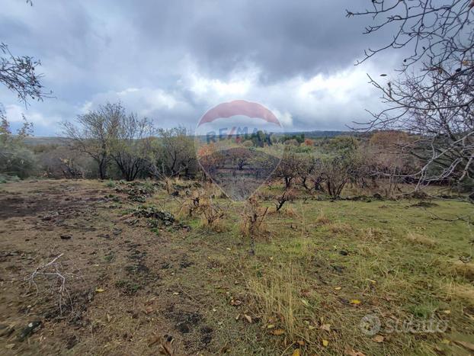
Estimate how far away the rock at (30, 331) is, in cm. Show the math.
Edge pixels: (18, 339), (41, 321)
Physical span: about 23.8 cm
Span in pixels = sqrt((41 - 18)^2 + (339 - 321)^2) = 29 px
Focal length: about 210 px
Distance from the camera = focal length * physical span / span in pixels = 210 * 23.8 / 29 = 172.3 cm
